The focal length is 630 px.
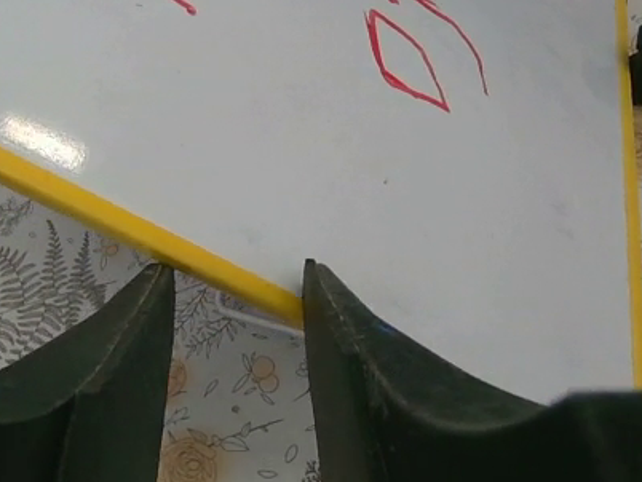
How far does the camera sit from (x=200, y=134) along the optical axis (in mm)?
145

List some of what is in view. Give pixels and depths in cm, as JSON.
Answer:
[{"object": "whiteboard", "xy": [273, 117], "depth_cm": 16.0}]

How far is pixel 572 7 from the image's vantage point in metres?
0.27

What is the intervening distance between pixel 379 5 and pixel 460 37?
36mm

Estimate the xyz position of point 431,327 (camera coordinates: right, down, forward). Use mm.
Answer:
(29, 23, 171)

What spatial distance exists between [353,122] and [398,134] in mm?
16

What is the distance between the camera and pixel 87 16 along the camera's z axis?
5.38 inches

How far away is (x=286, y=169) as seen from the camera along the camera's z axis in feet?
0.52

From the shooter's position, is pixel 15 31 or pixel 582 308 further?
pixel 582 308

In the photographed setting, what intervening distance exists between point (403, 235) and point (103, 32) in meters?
0.09

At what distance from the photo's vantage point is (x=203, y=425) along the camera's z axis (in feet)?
0.87

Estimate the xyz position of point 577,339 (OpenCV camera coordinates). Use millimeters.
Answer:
(78, 30, 204)

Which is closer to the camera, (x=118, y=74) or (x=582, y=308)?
(x=118, y=74)

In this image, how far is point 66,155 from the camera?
0.12 metres

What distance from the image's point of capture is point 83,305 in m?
0.30

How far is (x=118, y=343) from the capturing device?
9.2 cm

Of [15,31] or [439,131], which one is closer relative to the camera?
[15,31]

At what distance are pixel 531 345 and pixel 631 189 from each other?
0.315ft
